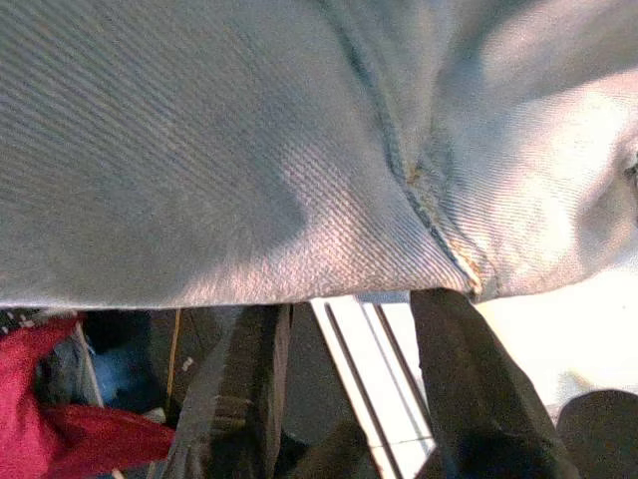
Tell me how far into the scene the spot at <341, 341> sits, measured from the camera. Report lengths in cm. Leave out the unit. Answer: 93.1
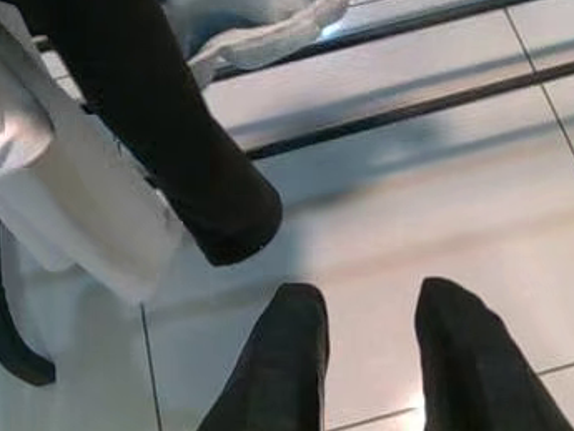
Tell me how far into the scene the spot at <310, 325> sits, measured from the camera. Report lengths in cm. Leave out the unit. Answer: 8.6
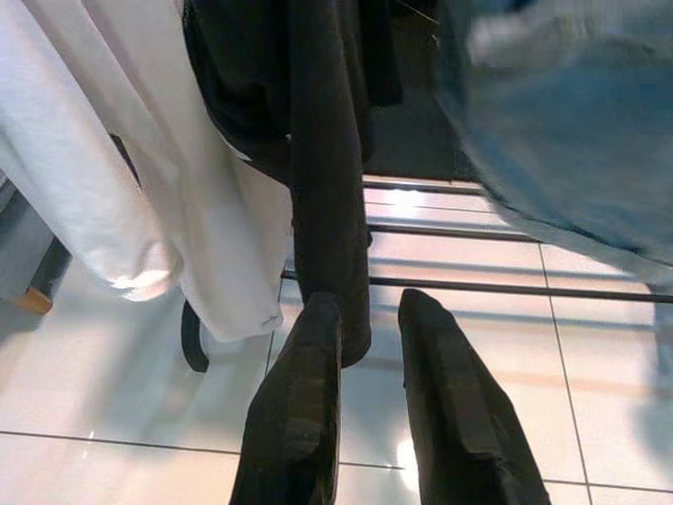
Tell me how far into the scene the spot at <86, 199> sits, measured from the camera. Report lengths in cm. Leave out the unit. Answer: 26.0
